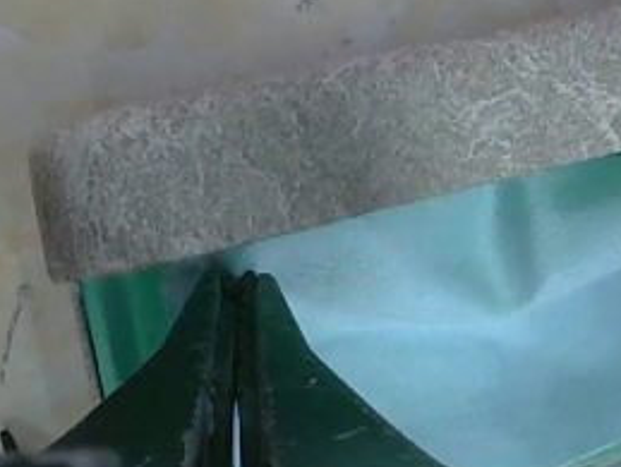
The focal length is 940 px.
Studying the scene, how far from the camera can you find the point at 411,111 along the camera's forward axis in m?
0.102

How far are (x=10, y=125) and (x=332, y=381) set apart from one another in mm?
98

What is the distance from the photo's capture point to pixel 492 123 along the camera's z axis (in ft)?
0.342

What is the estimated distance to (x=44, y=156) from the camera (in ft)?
0.315

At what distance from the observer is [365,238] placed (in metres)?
0.162

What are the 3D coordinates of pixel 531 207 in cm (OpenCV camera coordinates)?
(3.9, -0.5, 17.1)

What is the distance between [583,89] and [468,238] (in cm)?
6.5

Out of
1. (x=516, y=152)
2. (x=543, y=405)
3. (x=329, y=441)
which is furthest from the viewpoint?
(x=543, y=405)

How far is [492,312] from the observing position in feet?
0.588

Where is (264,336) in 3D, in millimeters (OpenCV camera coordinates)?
(-6, 12, 115)

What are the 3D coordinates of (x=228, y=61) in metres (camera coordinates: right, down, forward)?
(-0.016, -0.034, 0.181)

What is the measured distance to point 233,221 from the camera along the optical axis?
0.322 ft

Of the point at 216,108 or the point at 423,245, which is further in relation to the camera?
the point at 423,245

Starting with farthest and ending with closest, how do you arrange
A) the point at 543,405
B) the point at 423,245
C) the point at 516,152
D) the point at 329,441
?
the point at 543,405, the point at 423,245, the point at 516,152, the point at 329,441

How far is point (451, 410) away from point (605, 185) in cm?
5.2

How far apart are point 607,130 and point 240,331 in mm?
50

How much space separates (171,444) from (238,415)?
1.3 centimetres

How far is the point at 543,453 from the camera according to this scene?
193 mm

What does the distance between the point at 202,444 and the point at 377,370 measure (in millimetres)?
99

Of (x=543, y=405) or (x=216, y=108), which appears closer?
(x=216, y=108)

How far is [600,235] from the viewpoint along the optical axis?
0.175 metres

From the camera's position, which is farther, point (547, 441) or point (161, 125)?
point (547, 441)

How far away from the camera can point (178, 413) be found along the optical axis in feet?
0.298
